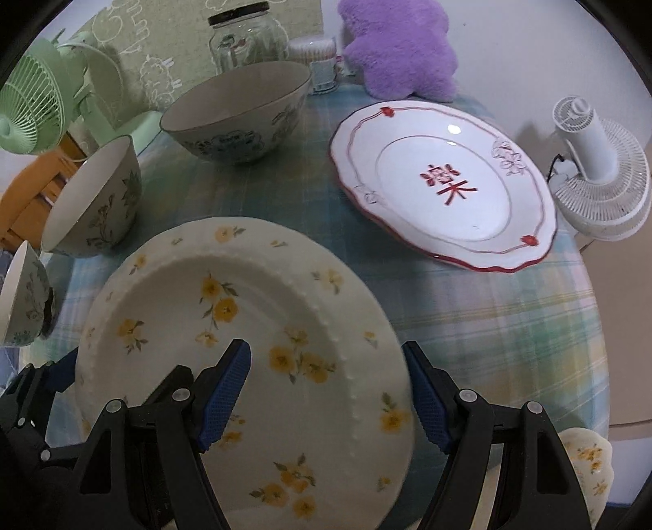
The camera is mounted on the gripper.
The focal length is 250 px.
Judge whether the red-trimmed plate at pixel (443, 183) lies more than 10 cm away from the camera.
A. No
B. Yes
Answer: B
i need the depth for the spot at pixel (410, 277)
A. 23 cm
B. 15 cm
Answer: B
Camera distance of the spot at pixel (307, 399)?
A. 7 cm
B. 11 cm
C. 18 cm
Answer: B
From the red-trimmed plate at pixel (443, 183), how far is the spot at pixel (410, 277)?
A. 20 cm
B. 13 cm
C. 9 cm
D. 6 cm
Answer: C
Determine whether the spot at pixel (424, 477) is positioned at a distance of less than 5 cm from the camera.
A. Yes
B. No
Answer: B
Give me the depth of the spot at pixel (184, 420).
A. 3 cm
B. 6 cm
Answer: B
